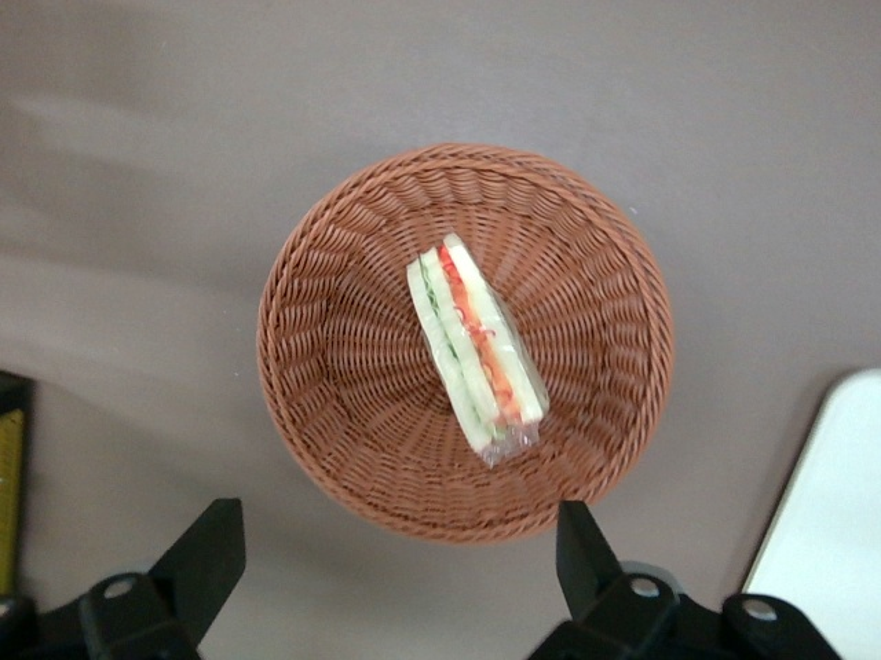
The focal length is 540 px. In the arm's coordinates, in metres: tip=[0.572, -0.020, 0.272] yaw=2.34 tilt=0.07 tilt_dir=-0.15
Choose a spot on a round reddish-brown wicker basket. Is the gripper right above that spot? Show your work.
Round reddish-brown wicker basket: pixel (318, 411)
Going straight down, the gripper lands at: (438, 362)
Error right in the picture ≈ -0.099 m
Error up in the picture ≈ -0.057 m
Picture right, in the arm's axes = (cos(yaw), sin(yaw)) = (cos(2.34), sin(2.34)) = (-0.696, 0.718)
Picture up, in the arm's axes = (-sin(yaw), cos(yaw)) = (-0.718, -0.696)
Move = error right * picture right + error up * picture up = -0.099 * (-0.696, 0.718) + (-0.057) * (-0.718, -0.696) = (0.110, -0.031) m
Goal = tip + move = (0.572, -0.020) + (0.110, -0.031) = (0.682, -0.051) m
Distance to move = sqrt(0.110^2 + (-0.031)^2) = 0.114 m
Lined up (within 0.02 m)? 0.114 >= 0.02, so no
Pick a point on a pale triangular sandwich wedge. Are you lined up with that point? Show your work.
Pale triangular sandwich wedge: pixel (474, 347)
Going straight down, the gripper lands at: (438, 362)
Error right in the picture ≈ 0.022 m
Error up in the picture ≈ 0.012 m
Picture right, in the arm's axes = (cos(yaw), sin(yaw)) = (cos(2.34), sin(2.34)) = (-0.696, 0.718)
Picture up, in the arm's axes = (-sin(yaw), cos(yaw)) = (-0.718, -0.696)
Move = error right * picture right + error up * picture up = 0.022 * (-0.696, 0.718) + 0.012 * (-0.718, -0.696) = (-0.024, 0.007) m
Goal = tip + move = (0.572, -0.020) + (-0.024, 0.007) = (0.548, -0.013) m
Distance to move = sqrt((-0.024)^2 + 0.007^2) = 0.025 m
Lined up (within 0.02 m)? 0.025 >= 0.02, so no
